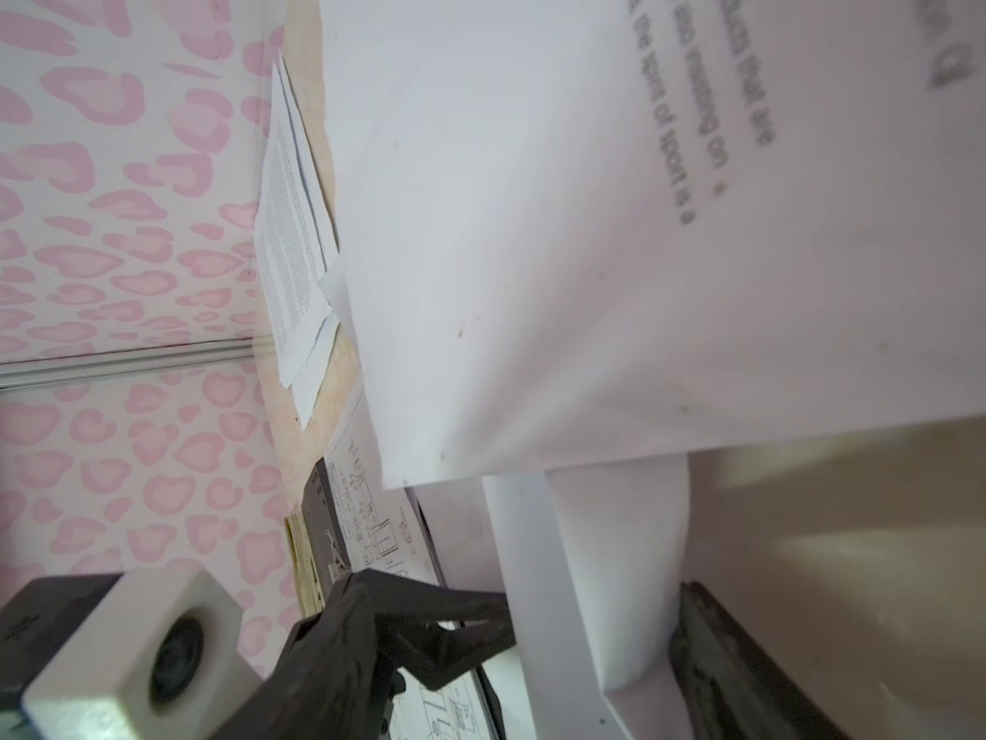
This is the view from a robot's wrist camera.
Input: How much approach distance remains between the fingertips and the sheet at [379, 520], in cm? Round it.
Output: 17
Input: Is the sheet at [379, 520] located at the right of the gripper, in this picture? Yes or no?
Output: No.
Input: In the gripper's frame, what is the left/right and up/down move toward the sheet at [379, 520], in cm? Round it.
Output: 10 to the left, 15 down
